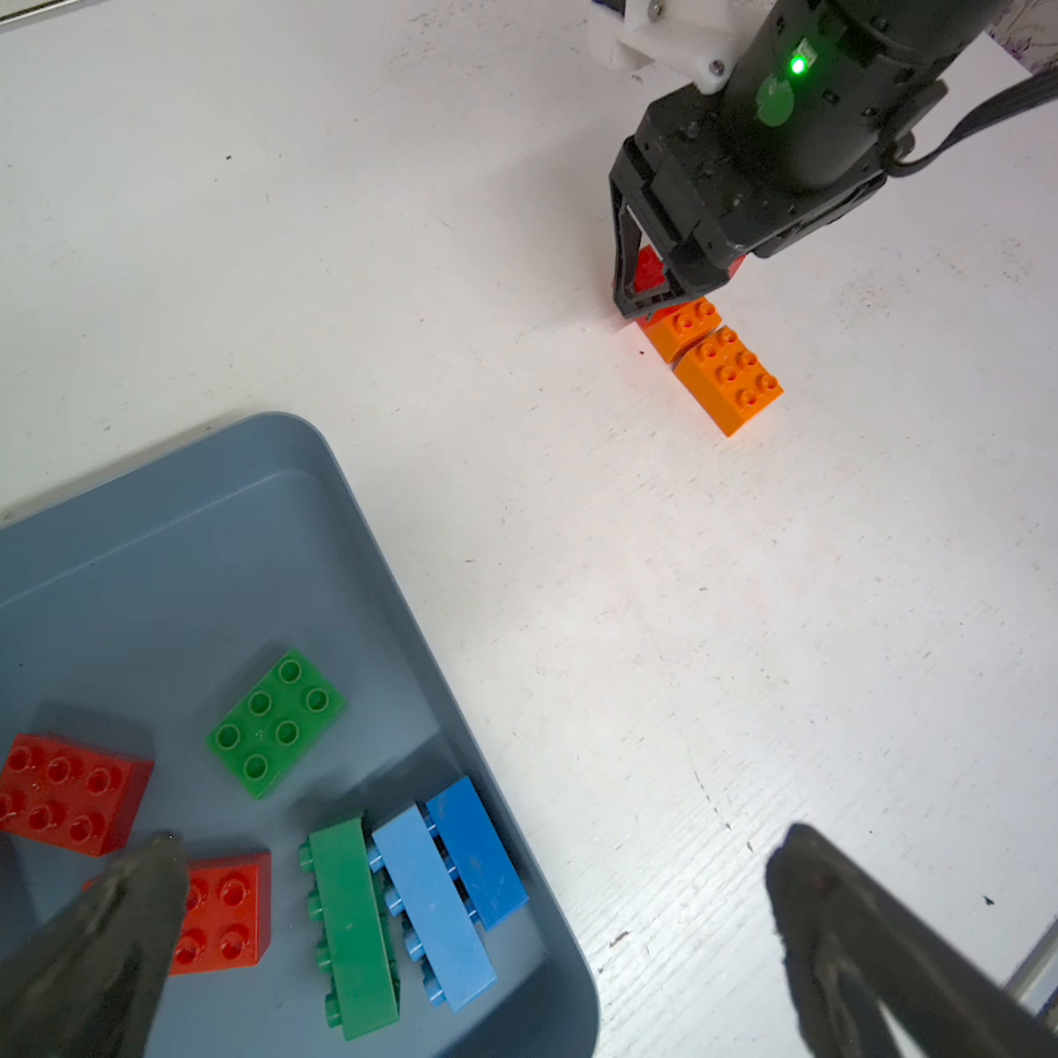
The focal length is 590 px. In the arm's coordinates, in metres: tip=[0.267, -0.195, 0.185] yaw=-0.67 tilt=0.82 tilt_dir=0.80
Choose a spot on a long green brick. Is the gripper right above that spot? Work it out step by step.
Long green brick: at (352, 926)
Spot straight below the gripper: (446, 793)
Offset right in the picture ≈ -0.033 m
Offset up in the picture ≈ -0.040 m
Picture right, in the arm's axes = (cos(yaw), sin(yaw)) = (cos(-0.67), sin(-0.67)) = (0.784, -0.621)
Picture up, in the arm's axes = (-sin(yaw), cos(yaw)) = (0.621, 0.784)
Move = offset right × picture right + offset up × picture up = -0.033 × (0.784, -0.621) + (-0.040) × (0.621, 0.784) = (-0.051, -0.011) m
New position = tip + move = (0.267, -0.195) + (-0.051, -0.011) = (0.216, -0.206) m
Length of the move = √((-0.051)² + (-0.011)²) = 0.052 m
Lined up (within 0.02 m)? 0.052 ≥ 0.02, so no
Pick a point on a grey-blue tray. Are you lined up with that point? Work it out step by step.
Grey-blue tray: at (122, 567)
Spot straight below the gripper: (446, 793)
Offset right in the picture ≈ -0.149 m
Offset up in the picture ≈ 0.090 m
Picture right, in the arm's axes = (cos(yaw), sin(yaw)) = (cos(-0.67), sin(-0.67)) = (0.784, -0.621)
Picture up, in the arm's axes = (-sin(yaw), cos(yaw)) = (0.621, 0.784)
Move = offset right × picture right + offset up × picture up = -0.149 × (0.784, -0.621) + 0.090 × (0.621, 0.784) = (-0.061, 0.163) m
New position = tip + move = (0.267, -0.195) + (-0.061, 0.163) = (0.206, -0.032) m
Length of the move = √((-0.061)² + 0.163²) = 0.174 m
Lined up (within 0.02 m)? 0.174 ≥ 0.02, so no
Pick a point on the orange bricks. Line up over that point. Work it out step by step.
Orange bricks: at (727, 376)
Spot straight below the gripper: (446, 793)
Offset right in the picture ≈ 0.151 m
Offset up in the picture ≈ 0.192 m
Picture right, in the arm's axes = (cos(yaw), sin(yaw)) = (cos(-0.67), sin(-0.67)) = (0.784, -0.621)
Picture up, in the arm's axes = (-sin(yaw), cos(yaw)) = (0.621, 0.784)
Move = offset right × picture right + offset up × picture up = 0.151 × (0.784, -0.621) + 0.192 × (0.621, 0.784) = (0.238, 0.057) m
New position = tip + move = (0.267, -0.195) + (0.238, 0.057) = (0.505, -0.138) m
Length of the move = √(0.238² + 0.057²) = 0.245 m
Lined up before moving (within 0.02 m)? 0.245 ≥ 0.02, so no
